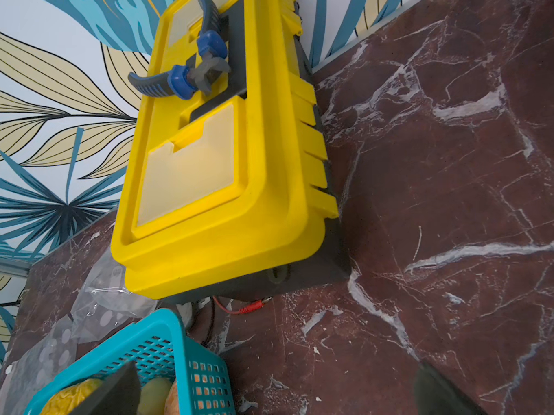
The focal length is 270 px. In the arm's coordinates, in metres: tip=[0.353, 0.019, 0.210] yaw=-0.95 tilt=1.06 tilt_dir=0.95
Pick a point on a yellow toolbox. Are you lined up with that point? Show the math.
Yellow toolbox: pixel (228, 209)
Spot straight below the gripper: (385, 382)
Offset right in the image ≈ -0.041 m
Offset up in the image ≈ 0.082 m
Image right, in the arm's axes = (cos(yaw), sin(yaw)) = (cos(-0.95), sin(-0.95)) = (0.582, -0.813)
Image up, in the arm's axes = (-sin(yaw), cos(yaw)) = (0.813, 0.582)
Move = offset right · image right + offset up · image up = -0.041 · (0.582, -0.813) + 0.082 · (0.813, 0.582) = (0.043, 0.081) m
Goal = tip + move = (0.353, 0.019) + (0.043, 0.081) = (0.396, 0.100) m
Length of the move = √(0.043² + 0.081²) = 0.092 m
Lined up (within 0.02 m)? 0.092 ≥ 0.02, so no
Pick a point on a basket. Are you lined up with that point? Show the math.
Basket: pixel (152, 343)
Spot straight below the gripper: (385, 382)
Offset right in the image ≈ -0.217 m
Offset up in the image ≈ 0.031 m
Image right, in the arm's axes = (cos(yaw), sin(yaw)) = (cos(-0.95), sin(-0.95)) = (0.582, -0.813)
Image up, in the arm's axes = (-sin(yaw), cos(yaw)) = (0.813, 0.582)
Move = offset right · image right + offset up · image up = -0.217 · (0.582, -0.813) + 0.031 · (0.813, 0.582) = (-0.101, 0.194) m
Goal = tip + move = (0.353, 0.019) + (-0.101, 0.194) = (0.252, 0.213) m
Length of the move = √((-0.101)² + 0.194²) = 0.219 m
Lined up (within 0.02 m)? 0.219 ≥ 0.02, so no
